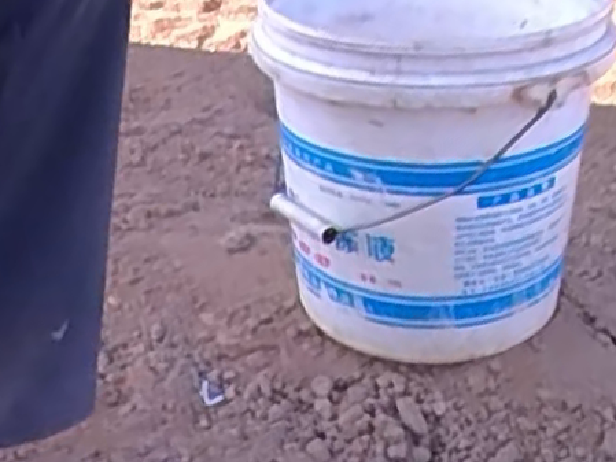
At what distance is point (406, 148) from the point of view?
59.3cm

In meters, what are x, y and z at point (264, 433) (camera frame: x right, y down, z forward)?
(-0.033, 0.154, 0.689)

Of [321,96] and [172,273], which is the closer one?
[321,96]

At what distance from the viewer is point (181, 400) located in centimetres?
72.0

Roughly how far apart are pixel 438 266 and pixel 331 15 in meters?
0.232

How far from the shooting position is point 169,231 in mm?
868

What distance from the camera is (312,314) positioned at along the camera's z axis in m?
0.744

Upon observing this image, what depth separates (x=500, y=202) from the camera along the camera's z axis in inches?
24.36

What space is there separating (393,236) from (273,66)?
0.467ft

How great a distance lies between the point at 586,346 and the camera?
2.276ft

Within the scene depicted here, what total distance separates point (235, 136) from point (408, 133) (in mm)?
712

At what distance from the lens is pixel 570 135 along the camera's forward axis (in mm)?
616

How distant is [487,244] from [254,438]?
0.226 meters

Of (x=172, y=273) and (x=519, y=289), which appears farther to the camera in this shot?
(x=172, y=273)

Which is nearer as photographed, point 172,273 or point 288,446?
point 288,446

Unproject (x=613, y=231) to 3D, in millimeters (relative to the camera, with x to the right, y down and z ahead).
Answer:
(342, 0, 1002)

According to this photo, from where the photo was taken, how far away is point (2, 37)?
1.249ft

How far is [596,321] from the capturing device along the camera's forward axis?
71.9 cm

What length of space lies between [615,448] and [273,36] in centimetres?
36.8

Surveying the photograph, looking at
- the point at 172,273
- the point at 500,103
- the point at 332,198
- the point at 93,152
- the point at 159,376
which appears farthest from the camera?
the point at 172,273

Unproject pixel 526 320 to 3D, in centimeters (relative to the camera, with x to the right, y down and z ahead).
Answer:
(17.1, 7.0, 70.4)

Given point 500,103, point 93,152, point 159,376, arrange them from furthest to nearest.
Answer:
1. point 159,376
2. point 500,103
3. point 93,152

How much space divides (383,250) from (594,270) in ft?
1.323
